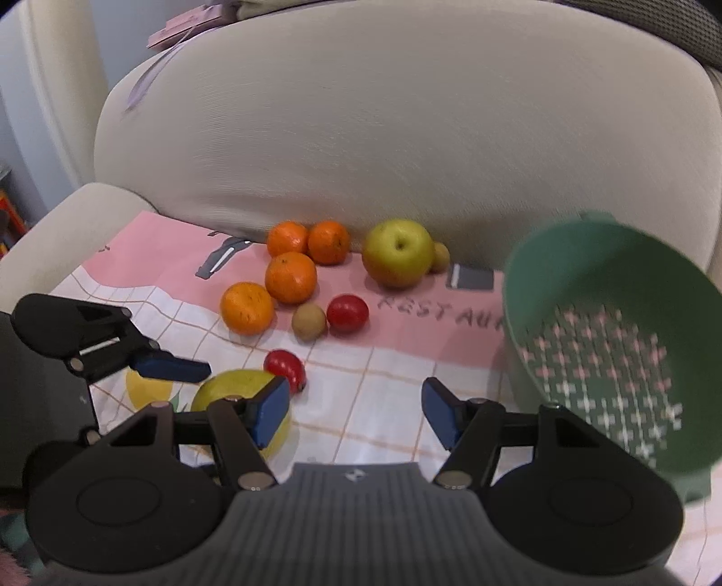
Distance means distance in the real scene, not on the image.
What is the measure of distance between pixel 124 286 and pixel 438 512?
402mm

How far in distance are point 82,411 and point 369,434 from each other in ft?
0.56

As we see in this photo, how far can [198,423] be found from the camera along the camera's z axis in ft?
0.28

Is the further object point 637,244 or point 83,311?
point 637,244

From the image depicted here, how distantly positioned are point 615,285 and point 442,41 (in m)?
0.26

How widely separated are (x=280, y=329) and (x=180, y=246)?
0.20m

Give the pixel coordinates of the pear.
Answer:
(235,388)

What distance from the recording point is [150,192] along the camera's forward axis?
0.44 m

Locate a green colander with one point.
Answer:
(609, 334)

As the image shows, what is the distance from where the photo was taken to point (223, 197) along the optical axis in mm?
384

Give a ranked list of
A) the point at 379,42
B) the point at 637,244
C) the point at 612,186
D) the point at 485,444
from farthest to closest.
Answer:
the point at 379,42, the point at 612,186, the point at 637,244, the point at 485,444

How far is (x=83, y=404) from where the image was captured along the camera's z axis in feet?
0.41

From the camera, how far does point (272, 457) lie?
199 mm

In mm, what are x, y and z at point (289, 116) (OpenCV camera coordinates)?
(-72, -193, 308)

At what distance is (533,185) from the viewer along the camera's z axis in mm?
258

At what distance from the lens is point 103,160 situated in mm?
455

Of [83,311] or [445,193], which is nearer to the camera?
[83,311]

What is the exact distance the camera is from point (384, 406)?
218 millimetres

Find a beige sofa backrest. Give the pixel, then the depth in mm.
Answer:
(384,135), 286 mm

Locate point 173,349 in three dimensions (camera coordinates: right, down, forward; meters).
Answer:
(-0.162, 0.040, 0.264)
